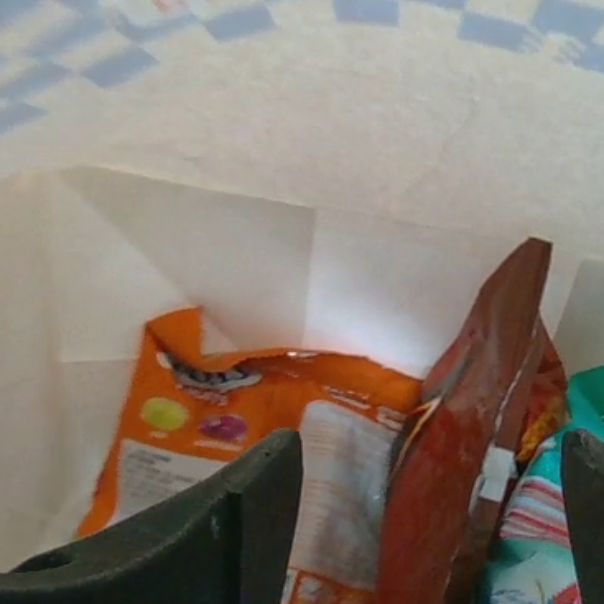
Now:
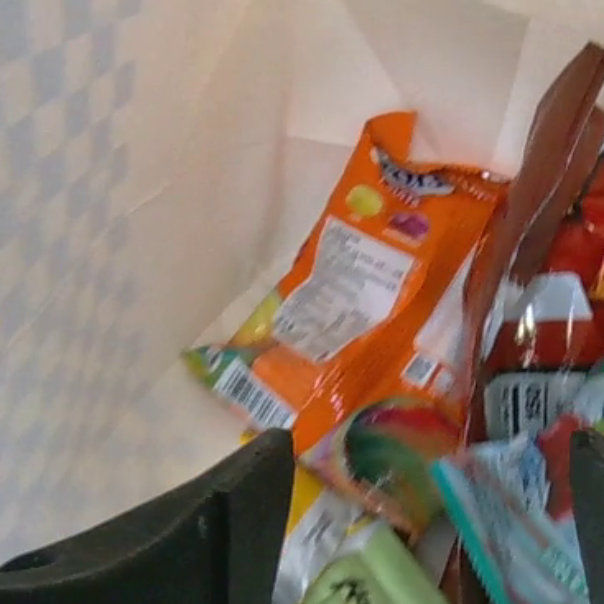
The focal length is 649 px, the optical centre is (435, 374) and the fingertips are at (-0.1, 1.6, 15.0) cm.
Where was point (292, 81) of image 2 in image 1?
[49, 303]
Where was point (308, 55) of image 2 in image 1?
[64, 272]
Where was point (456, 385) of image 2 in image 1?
[325, 589]
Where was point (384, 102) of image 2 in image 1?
[163, 303]
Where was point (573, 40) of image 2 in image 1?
[364, 223]
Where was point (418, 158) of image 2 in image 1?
[215, 353]
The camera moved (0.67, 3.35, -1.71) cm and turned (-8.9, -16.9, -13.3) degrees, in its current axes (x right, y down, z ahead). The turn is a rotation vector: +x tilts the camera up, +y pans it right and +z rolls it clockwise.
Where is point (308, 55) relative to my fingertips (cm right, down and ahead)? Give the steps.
Match in image 1: (64, 272)
Lens distortion: small
Corrected for the turn = (64, 272) rotated by (8.9, 16.9, 13.3) degrees = (317, 125)
Disparity in y = 125 − 55 = 70 px
Pixels from centre = 125 − 374 = -249 px
Depth = (focal length × move down − pixels from centre × move ahead) / disparity = (649 × 3.35 − (-249) × (-1.71)) / 70 = (2174.15 − 425.79) / 70 = 1748.36 / 70 = 25.0 cm
Right of the camera ≈ -4.9 cm
Down from the camera ≈ -12.4 cm
Offset = (right, down, depth) − fingertips = (-4.9, -12.4, 25.0) − (-0.1, 1.6, 15.0) = (-4.8, -14.0, 10.0) cm
Would closing now pinch that exact spot? no
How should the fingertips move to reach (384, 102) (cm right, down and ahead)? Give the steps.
Match in image 1: (163, 303)
Lens distortion: small
Corrected for the turn = (163, 303) rotated by (8.9, 16.9, 13.3) degrees = (396, 170)
Disparity in y = 170 − 102 = 68 px
Pixels from centre = 170 − 374 = -204 px
Depth = (focal length × move down − pixels from centre × move ahead) / disparity = (649 × 3.35 − (-204) × (-1.71)) / 68 = (2174.15 − 348.84) / 68 = 1825.31 / 68 = 26.8 cm
Right of the camera = (x − centre x) × depth / focal length = (384 − 435) × 26.8 / 649 = -2.1 cm
Down from the camera = (y − centre y) × depth / focal length = (102 − 374) × 26.8 / 649 = -11.2 cm
Offset = (right, down, depth) − fingertips = (-2.1, -11.2, 26.8) − (-0.1, 1.6, 15.0) = (-2.0, -12.8, 11.8) cm
Would closing now pinch that exact spot? no
